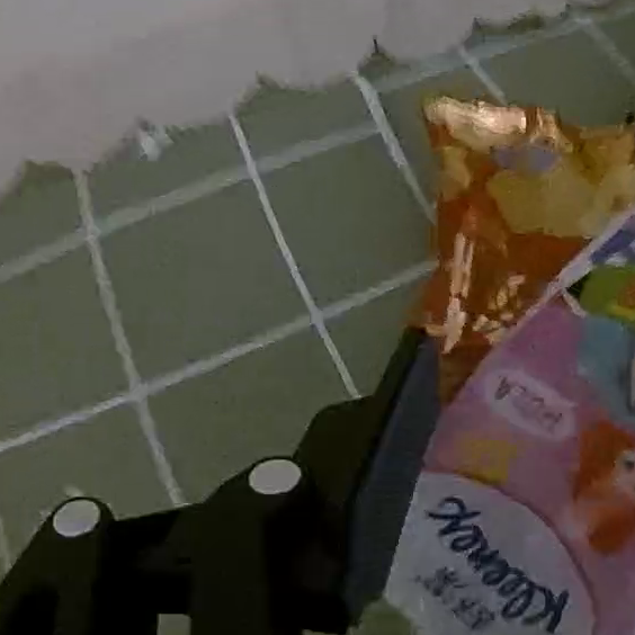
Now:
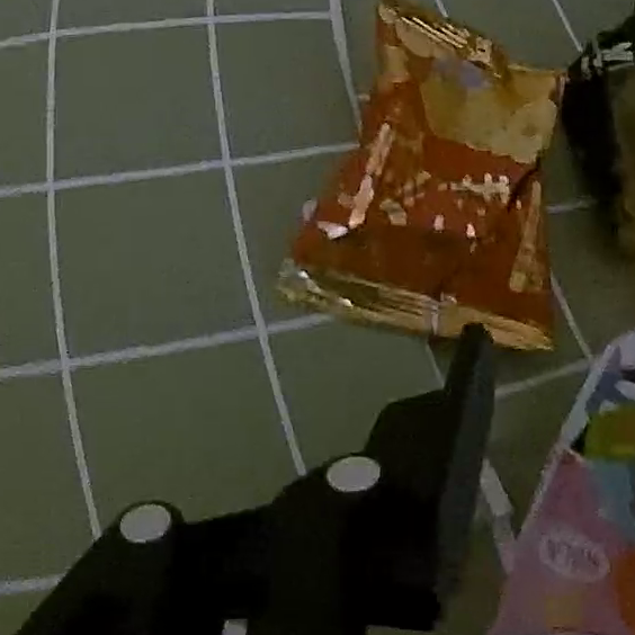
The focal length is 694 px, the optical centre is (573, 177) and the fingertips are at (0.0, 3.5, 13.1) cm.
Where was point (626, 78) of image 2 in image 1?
out of view
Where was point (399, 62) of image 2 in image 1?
[459, 163]
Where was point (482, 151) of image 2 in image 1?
[573, 237]
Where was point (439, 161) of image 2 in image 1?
[529, 259]
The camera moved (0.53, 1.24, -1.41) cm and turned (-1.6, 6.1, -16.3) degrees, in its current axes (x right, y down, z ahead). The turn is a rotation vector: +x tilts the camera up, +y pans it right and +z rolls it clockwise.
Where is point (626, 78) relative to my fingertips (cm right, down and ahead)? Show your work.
Match in image 1: out of view, so can't triangulate
Depth by eye ≈ 21.6 cm
Right of the camera = (x - centre x) × depth / focal length = (626 - 573) × 21.6 / 694 = 1.6 cm
Down from the camera = (y - centre y) × depth / focal length = (78 - 177) × 21.6 / 694 = -3.1 cm
From the fingertips = (right, down, depth) - fingertips = (1.6, -3.1, 21.6) - (0.0, 3.5, 13.1) = (1.6, -6.6, 8.5) cm
Between the fingers? no
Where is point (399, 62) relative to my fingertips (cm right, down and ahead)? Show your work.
Match in image 1: (459, 163)
Lens distortion: too large to triangulate
Depth by eye ≈ 17.3 cm
Right of the camera ≈ -4.5 cm
Down from the camera ≈ -3.0 cm
From the fingertips = (right, down, depth) - fingertips = (-4.5, -3.0, 17.3) - (0.0, 3.5, 13.1) = (-4.5, -6.5, 4.2) cm
Between the fingers? no
